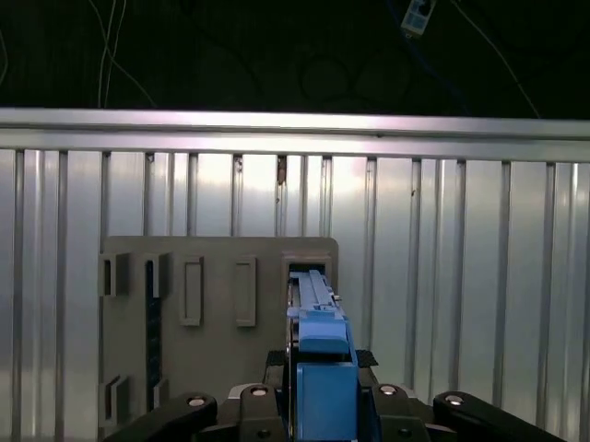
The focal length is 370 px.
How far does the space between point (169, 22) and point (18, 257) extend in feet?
3.590

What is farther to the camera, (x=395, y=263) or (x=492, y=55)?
(x=492, y=55)

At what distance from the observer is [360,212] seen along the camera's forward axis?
0.327 m

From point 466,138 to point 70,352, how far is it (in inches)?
16.07

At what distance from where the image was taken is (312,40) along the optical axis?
1157 mm

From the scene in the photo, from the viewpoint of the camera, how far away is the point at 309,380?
12.5cm

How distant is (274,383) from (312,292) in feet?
0.229

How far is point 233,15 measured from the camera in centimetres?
116.5

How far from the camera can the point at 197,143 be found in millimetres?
328

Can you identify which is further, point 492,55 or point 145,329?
point 492,55

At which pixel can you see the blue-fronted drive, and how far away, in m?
(318, 336), 0.128 m

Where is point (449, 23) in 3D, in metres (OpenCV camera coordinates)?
(0.493, -0.636, 1.140)

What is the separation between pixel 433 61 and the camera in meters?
1.147

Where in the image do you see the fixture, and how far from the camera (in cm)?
[217, 277], 31.8 cm

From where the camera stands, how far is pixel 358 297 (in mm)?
327

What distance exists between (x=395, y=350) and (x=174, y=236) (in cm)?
22.0

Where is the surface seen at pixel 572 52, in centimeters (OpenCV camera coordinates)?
(87.9, -54.6, 114.1)

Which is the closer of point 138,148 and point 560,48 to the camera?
point 138,148

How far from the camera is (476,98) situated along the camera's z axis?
115.1cm
